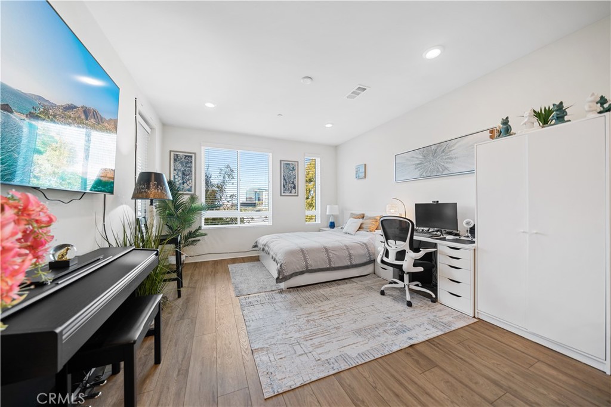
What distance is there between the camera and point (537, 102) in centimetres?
219

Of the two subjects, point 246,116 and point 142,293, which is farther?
point 246,116

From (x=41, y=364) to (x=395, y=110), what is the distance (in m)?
4.27

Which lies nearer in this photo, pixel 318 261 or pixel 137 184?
pixel 137 184

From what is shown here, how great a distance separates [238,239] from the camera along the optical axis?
189 inches

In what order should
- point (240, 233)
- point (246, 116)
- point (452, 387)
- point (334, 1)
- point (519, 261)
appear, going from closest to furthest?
1. point (452, 387)
2. point (334, 1)
3. point (519, 261)
4. point (246, 116)
5. point (240, 233)

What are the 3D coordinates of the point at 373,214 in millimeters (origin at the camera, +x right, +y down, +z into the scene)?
(1399, 222, 4512)

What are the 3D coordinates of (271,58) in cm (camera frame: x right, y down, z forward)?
(-36, -154, 231)

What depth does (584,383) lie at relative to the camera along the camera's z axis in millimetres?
1432

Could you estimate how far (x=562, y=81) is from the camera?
2.04 metres

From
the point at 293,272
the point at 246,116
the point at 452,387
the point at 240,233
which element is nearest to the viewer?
the point at 452,387

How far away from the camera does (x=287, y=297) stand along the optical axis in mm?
2768

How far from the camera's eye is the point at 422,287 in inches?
108

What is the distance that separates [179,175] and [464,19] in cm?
474

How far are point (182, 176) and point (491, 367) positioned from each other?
508 centimetres

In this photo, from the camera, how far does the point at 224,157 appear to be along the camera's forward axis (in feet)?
15.7

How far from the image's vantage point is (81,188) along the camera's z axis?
4.81 ft

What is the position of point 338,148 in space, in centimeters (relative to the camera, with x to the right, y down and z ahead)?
(87, -147, 584)

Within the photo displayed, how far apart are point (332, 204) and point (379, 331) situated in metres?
4.03

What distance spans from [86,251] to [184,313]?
1.12 meters

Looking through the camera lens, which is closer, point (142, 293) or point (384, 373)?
point (384, 373)

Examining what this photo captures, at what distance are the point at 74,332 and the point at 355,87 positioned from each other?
328 centimetres

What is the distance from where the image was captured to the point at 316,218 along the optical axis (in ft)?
18.7
